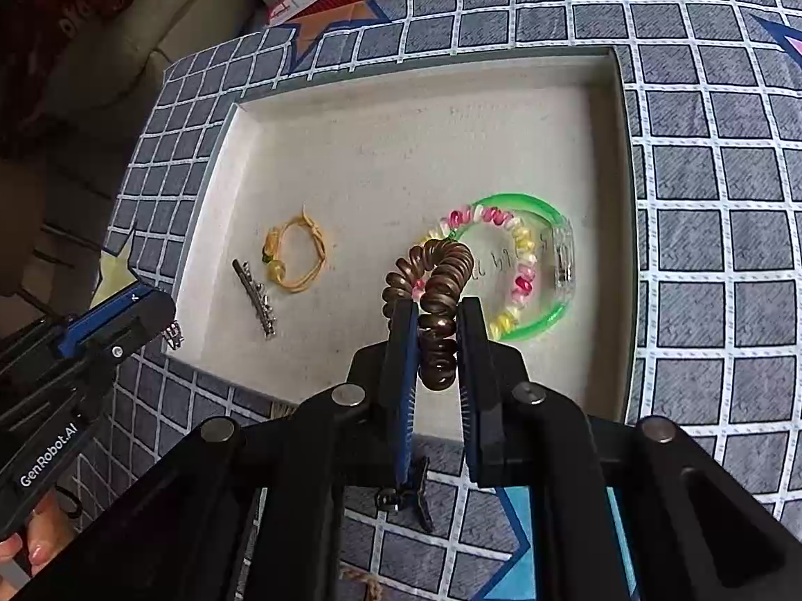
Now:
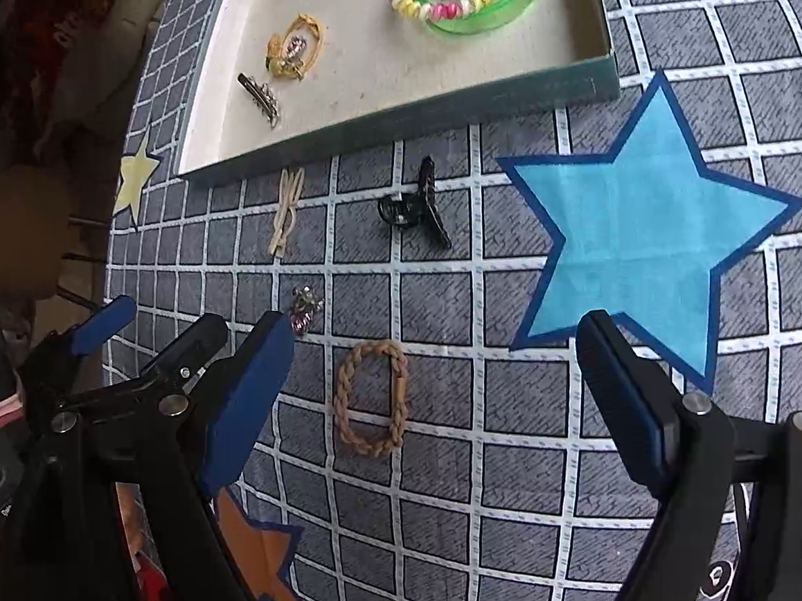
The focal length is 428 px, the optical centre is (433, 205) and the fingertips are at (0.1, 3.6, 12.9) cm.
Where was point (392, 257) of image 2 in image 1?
[378, 517]
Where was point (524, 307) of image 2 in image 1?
[485, 580]
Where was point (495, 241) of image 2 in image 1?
[471, 533]
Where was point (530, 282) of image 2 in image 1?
[493, 567]
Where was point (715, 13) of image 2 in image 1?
[733, 366]
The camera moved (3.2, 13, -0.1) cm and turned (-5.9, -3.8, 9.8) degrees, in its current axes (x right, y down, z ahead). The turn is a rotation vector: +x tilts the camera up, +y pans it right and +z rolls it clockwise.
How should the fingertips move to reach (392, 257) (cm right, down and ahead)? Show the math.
In image 1: (378, 517)
Lens distortion: too large to triangulate
Depth ~ 21.3 cm
Right of the camera = (x - centre x) * depth / focal length = (392 - 433) * 21.3 / 428 = -2.0 cm
Down from the camera = (y - centre y) * depth / focal length = (257 - 205) * 21.3 / 428 = 2.6 cm
Offset = (right, down, depth) - fingertips = (-2.0, 2.6, 21.3) - (0.1, 3.6, 12.9) = (-2.1, -1.0, 8.4) cm
Between the fingers? no
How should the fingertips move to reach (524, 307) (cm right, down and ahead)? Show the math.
In image 1: (485, 580)
Lens distortion: too large to triangulate
Depth ~ 17.7 cm
Right of the camera ~ 3.9 cm
Down from the camera ~ 4.4 cm
Offset = (right, down, depth) - fingertips = (3.9, 4.4, 17.7) - (0.1, 3.6, 12.9) = (3.8, 0.8, 4.8) cm
Between the fingers? no
